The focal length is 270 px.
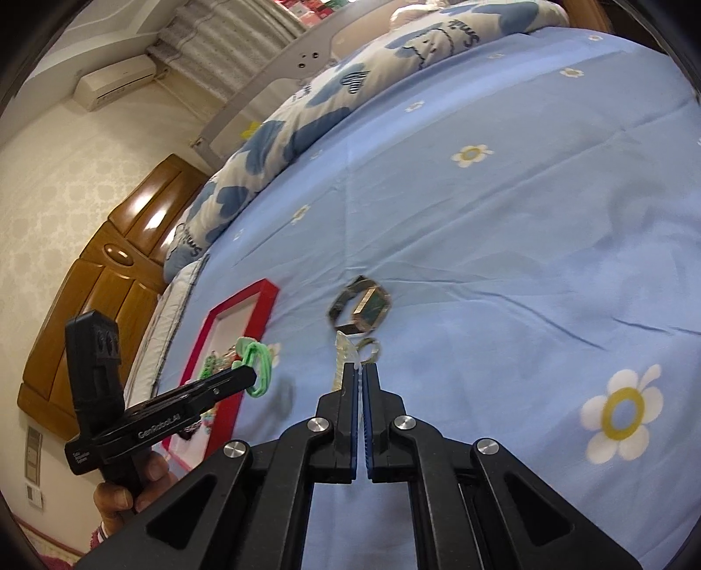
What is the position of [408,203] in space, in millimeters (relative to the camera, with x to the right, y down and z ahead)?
(58, -111, 288)

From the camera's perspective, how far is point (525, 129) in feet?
0.733

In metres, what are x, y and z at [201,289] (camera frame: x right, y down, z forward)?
(-0.466, -0.036, 0.720)

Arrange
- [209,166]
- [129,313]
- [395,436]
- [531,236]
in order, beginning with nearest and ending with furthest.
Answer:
[395,436] → [531,236] → [129,313] → [209,166]

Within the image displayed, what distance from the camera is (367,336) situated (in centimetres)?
22.2

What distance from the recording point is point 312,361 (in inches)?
9.80

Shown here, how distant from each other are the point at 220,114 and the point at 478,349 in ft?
6.111

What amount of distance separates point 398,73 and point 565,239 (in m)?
0.747

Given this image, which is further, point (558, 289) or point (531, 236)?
point (531, 236)

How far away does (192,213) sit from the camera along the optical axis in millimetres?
964

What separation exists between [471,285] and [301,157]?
0.787 metres

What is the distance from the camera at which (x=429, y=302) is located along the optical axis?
0.658 feet

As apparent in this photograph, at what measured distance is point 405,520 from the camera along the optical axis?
0.114 m

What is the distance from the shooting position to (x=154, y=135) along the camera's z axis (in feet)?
4.119

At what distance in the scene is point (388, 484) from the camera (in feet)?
0.448

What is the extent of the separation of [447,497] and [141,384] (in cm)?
85.4

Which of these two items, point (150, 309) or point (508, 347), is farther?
point (150, 309)

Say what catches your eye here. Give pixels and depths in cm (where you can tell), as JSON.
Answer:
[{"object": "clear comb", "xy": [343, 358]}, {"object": "hair tie", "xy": [257, 363]}, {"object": "red-rimmed tray", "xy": [245, 303], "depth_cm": 42.7}]
